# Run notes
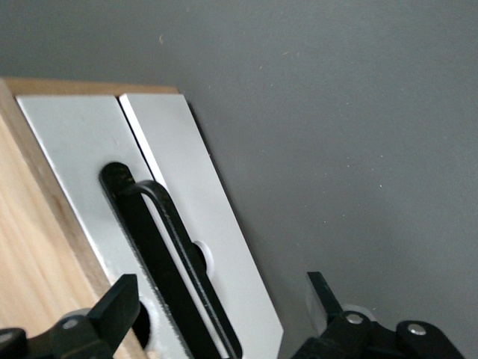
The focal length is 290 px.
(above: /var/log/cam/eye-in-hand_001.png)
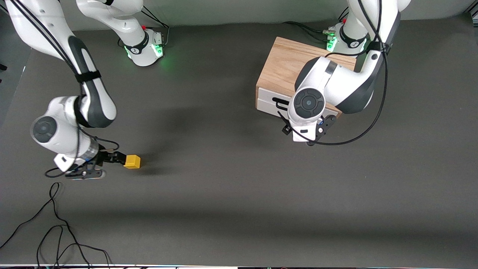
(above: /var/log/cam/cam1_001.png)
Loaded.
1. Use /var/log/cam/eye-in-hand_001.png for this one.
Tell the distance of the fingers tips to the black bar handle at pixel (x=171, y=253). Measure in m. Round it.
The gap from the gripper tips to the black bar handle at pixel (x=171, y=253) is around 0.08 m.
